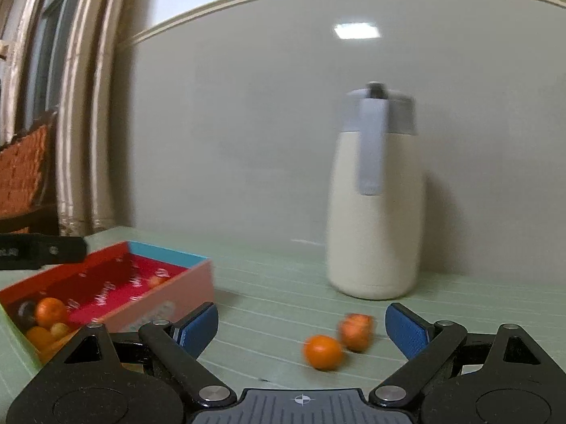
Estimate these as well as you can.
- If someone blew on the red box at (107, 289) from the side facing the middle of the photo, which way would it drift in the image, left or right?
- left
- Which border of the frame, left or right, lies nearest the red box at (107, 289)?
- left
